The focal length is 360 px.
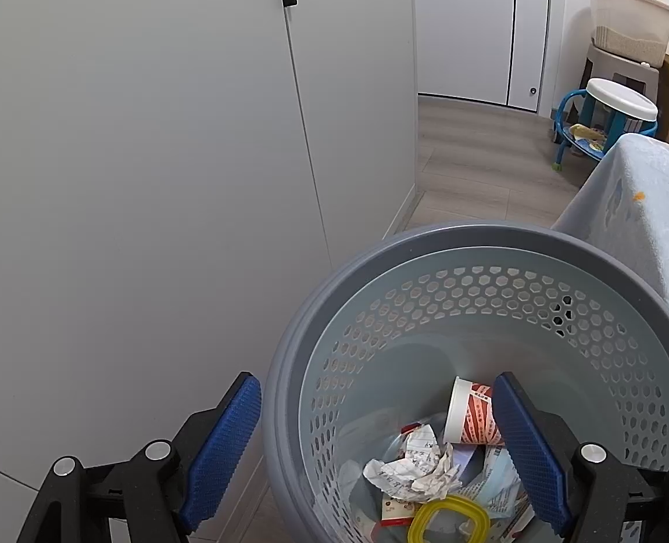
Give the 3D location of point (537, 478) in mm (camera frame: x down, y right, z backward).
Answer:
(50, 47, -65)

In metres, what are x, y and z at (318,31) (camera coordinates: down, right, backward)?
(-0.324, -0.032, -0.405)

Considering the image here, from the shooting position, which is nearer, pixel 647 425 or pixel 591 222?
pixel 647 425

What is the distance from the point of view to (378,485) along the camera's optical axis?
0.953ft

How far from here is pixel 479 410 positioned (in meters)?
0.30

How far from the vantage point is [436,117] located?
150.9 centimetres

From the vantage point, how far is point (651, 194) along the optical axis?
0.27 m

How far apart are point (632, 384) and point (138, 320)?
16.09 inches

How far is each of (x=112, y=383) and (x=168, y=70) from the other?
0.27 m

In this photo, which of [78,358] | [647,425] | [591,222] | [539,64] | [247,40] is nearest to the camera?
[647,425]

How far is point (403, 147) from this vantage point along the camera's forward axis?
849 millimetres

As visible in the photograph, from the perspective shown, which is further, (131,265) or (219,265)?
(219,265)

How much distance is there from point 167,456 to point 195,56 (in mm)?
319

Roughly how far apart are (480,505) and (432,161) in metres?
1.16

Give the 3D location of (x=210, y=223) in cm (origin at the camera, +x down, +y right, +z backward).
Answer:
(-5.0, -12.8, -35.1)

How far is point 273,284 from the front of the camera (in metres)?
0.48

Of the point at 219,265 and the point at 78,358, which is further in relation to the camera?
the point at 219,265

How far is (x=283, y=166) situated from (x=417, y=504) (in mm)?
415

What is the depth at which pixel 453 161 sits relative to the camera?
3.963 ft

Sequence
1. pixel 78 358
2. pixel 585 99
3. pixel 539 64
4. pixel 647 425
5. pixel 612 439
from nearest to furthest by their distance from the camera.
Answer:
pixel 647 425, pixel 612 439, pixel 78 358, pixel 585 99, pixel 539 64

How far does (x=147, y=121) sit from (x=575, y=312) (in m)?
0.38

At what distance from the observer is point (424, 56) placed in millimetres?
1551

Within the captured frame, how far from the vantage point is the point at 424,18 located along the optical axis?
1401 millimetres
